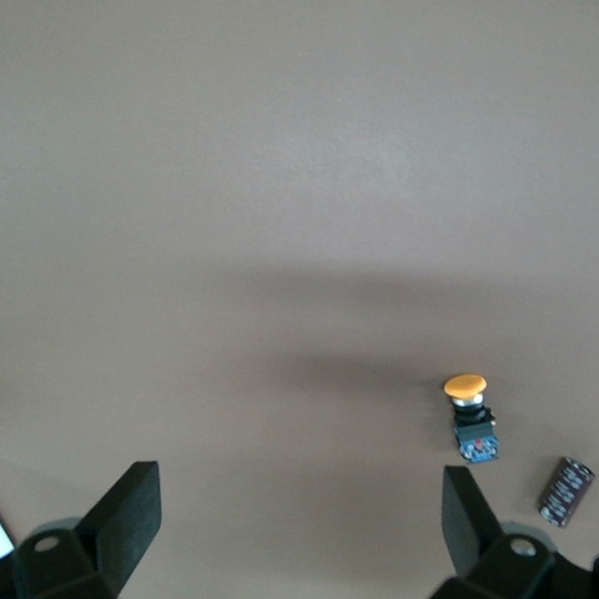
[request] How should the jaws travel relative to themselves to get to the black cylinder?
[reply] 23.7 centimeters right, 15.7 centimeters down and 28.0 centimeters forward
